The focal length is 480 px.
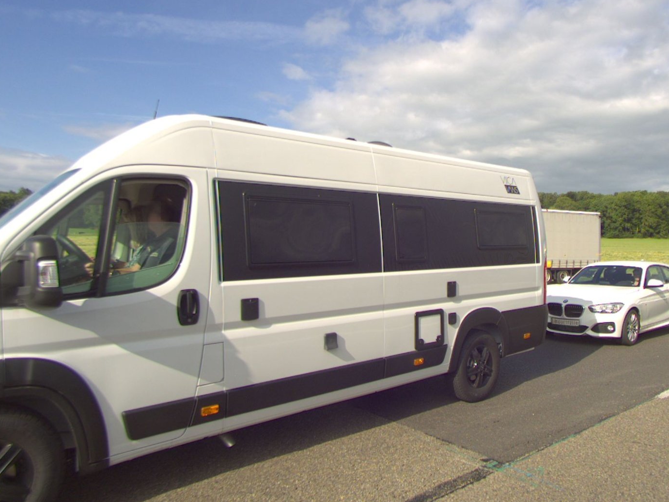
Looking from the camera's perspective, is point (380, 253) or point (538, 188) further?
point (538, 188)

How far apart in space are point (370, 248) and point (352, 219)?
305 millimetres

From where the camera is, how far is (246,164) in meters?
3.47

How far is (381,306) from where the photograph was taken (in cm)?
408

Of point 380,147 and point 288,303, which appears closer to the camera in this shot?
point 288,303

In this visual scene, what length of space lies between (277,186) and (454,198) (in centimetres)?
191

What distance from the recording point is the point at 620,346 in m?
7.58

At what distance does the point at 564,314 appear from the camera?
8093mm

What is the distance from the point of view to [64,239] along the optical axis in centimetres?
441

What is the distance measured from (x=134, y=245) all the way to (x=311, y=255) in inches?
47.1

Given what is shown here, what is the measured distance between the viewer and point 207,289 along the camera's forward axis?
10.5ft

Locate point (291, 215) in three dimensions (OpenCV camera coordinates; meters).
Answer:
(-0.31, -0.25, 3.58)

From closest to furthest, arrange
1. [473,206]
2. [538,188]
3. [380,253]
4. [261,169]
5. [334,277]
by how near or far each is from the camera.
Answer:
[261,169], [334,277], [380,253], [473,206], [538,188]

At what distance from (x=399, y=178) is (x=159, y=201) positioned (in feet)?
7.03

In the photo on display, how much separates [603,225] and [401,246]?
27.5 meters

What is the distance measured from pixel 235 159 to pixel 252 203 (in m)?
0.31

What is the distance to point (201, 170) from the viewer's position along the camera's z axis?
327 centimetres

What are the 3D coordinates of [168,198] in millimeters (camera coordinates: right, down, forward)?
(-1176, -358, 3573)

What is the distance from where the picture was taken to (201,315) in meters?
3.11

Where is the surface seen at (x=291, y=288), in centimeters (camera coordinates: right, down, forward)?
(-31, 27, 357)

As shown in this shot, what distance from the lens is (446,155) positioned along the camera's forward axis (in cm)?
478

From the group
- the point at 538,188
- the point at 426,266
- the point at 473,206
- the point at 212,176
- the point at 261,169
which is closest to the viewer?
the point at 212,176
